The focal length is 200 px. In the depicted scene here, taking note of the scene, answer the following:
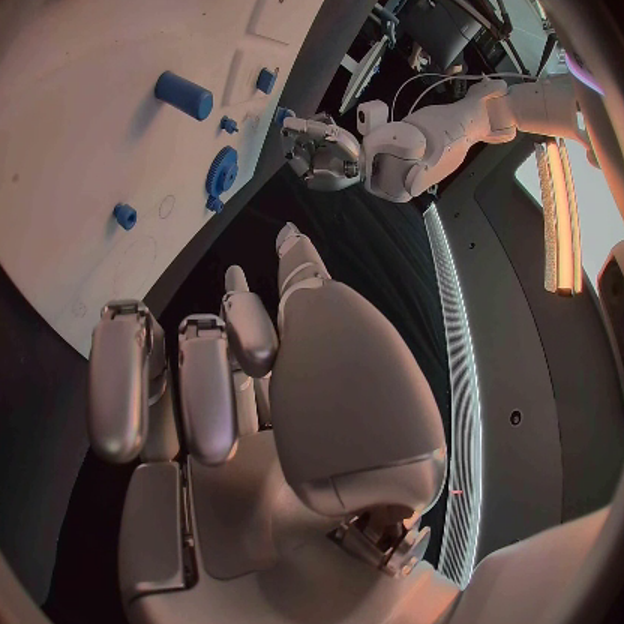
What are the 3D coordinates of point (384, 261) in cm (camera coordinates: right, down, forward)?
(47.9, -26.1, 127.4)

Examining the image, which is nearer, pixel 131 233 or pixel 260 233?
pixel 131 233

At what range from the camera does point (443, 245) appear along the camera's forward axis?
7.320ft

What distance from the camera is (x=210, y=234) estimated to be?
356mm

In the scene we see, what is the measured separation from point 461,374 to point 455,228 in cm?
159.9

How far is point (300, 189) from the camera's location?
0.997 meters

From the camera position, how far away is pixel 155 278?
204 millimetres

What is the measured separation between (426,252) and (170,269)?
2.477m

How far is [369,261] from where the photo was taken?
44.97 inches

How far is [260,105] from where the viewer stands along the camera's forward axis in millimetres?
228

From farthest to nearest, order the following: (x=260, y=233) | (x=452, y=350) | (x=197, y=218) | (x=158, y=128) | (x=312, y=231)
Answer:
(x=452, y=350)
(x=312, y=231)
(x=260, y=233)
(x=197, y=218)
(x=158, y=128)

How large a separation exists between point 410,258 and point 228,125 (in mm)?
1748

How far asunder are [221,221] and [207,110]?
323 millimetres

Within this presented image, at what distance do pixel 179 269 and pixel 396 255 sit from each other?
4.842 feet

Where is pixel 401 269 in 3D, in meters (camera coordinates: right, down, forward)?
(0.659, -0.248, 1.408)

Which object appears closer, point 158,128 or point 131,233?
point 158,128

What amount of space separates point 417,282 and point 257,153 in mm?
1553

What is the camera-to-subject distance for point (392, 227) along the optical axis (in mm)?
1645

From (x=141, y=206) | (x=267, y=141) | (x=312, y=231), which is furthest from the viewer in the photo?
(x=312, y=231)

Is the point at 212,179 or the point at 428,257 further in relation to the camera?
the point at 428,257

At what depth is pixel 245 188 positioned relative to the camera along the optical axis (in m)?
0.404

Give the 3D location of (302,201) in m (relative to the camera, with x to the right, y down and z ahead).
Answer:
(-0.043, -0.443, 0.959)

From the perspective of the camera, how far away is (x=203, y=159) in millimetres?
182
